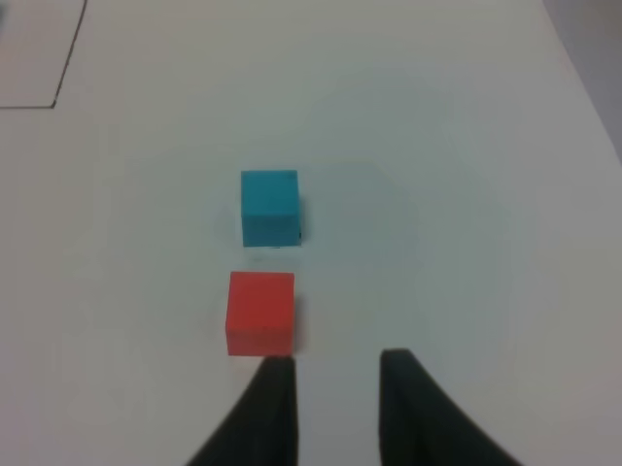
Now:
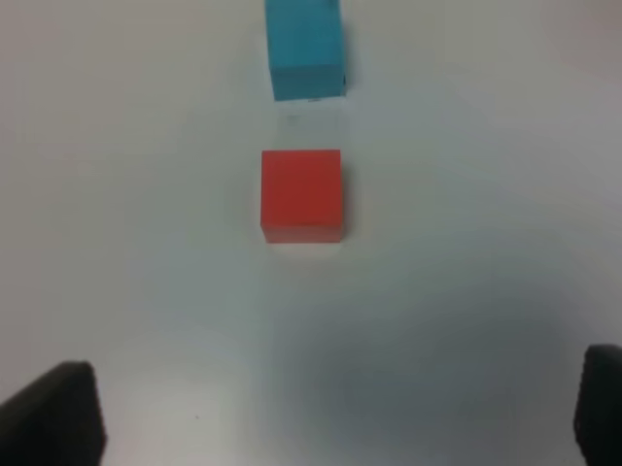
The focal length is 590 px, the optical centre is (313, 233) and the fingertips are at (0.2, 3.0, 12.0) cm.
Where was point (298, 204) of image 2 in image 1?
[257, 311]
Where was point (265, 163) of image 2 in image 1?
[233, 281]
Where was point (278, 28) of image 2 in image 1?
[251, 190]
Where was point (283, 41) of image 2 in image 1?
[254, 198]
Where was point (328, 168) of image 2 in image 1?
[283, 285]
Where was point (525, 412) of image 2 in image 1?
out of view
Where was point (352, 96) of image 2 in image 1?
[306, 246]
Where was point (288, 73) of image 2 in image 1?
[256, 221]
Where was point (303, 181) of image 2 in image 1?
[263, 294]
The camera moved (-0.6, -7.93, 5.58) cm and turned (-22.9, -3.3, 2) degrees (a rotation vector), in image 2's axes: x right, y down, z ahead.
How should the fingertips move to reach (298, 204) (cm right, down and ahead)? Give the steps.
Match in image 1: (257, 311)
Lens distortion: small
Without the rotation = (257, 311) rotated by (22.9, 3.3, -2) degrees = (289, 72)
Disparity in y = 72 - 204 = -132 px
Pixels from centre = 72 - 233 = -161 px
Depth = (focal length * move down - pixels from centre * move ahead) / disparity = (590 * (-7.93) - (-161) * 5.58) / (-132) = (-4678.7 - (-898.38)) / (-132) = -3780.32 / (-132) = 28.6 cm
Right of the camera = (x - centre x) * depth / focal length = (298 - 313) * 28.6 / 590 = -0.7 cm
Down from the camera = (y - centre y) * depth / focal length = (204 - 233) * 28.6 / 590 = -1.4 cm
From the fingertips = (right, down, depth) - fingertips = (-0.7, -1.4, 28.6) - (0.2, 3.0, 12.0) = (-0.9, -4.4, 16.6) cm
Between the fingers? no
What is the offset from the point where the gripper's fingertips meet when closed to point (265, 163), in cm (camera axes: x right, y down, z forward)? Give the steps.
Match in image 1: (233, 281)
Lens distortion: small
Without the rotation = (233, 281) rotated by (22.9, 3.3, -2) degrees = (262, 41)
Disparity in y = 41 - 163 = -122 px
Pixels from centre = 41 - 233 = -192 px
Depth = (focal length * move down - pixels from centre * move ahead) / disparity = (590 * (-7.93) - (-192) * 5.58) / (-122) = (-4678.7 - (-1071.36)) / (-122) = -3607.34 / (-122) = 29.6 cm
Right of the camera = (x - centre x) * depth / focal length = (265 - 313) * 29.6 / 590 = -2.4 cm
Down from the camera = (y - centre y) * depth / focal length = (163 - 233) * 29.6 / 590 = -3.5 cm
From the fingertips = (right, down, depth) - fingertips = (-2.4, -3.5, 29.6) - (0.2, 3.0, 12.0) = (-2.6, -6.5, 17.6) cm
Between the fingers? no
